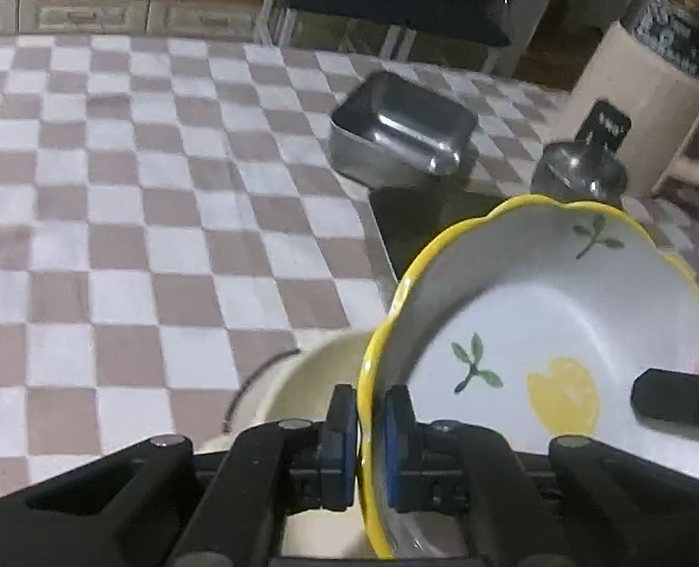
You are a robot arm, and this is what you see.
The camera is separated from the checked worktop at (x=25, y=201) by 34 cm.
Behind point (x=691, y=451), at a greater camera distance, sits point (x=248, y=129), by 28 cm.
The range from the camera to point (x=25, y=159) is 37 cm.
Comparing how far point (x=371, y=273) and point (x=295, y=63) are from the camera, the nearer is point (x=371, y=273).
Between point (x=336, y=472) and point (x=305, y=123), the one that lies farther from the camera is point (x=305, y=123).
